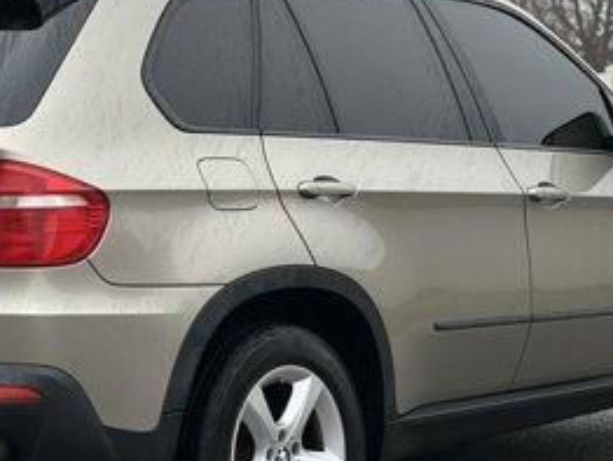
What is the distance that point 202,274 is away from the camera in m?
4.23

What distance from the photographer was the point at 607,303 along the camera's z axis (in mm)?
5761

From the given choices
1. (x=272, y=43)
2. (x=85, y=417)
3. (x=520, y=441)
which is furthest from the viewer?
(x=520, y=441)

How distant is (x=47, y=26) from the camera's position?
4.26 m

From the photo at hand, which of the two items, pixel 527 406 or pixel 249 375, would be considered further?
pixel 527 406

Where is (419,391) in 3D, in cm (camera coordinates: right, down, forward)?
(34, 48, 499)

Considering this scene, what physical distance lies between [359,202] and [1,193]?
118 centimetres

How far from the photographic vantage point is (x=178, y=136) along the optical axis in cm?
432

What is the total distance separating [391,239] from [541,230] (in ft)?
2.67

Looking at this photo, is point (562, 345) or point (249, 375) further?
point (562, 345)

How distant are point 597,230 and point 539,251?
1.27 feet

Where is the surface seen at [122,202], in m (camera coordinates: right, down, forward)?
(-0.46, -0.07, 4.09)

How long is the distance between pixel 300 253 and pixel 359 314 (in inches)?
13.7

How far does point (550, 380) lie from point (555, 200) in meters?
0.60

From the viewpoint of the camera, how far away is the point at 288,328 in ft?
14.9

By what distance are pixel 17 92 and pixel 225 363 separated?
90 centimetres

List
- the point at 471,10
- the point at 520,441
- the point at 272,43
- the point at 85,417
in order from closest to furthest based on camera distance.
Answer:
1. the point at 85,417
2. the point at 272,43
3. the point at 471,10
4. the point at 520,441

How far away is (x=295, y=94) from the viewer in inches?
188

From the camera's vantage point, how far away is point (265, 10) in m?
4.85

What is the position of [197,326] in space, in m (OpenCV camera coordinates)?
(-0.28, 0.24, 4.20)

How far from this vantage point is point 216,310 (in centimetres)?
424

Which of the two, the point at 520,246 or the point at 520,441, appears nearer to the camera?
the point at 520,246

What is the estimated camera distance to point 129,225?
4.10 meters
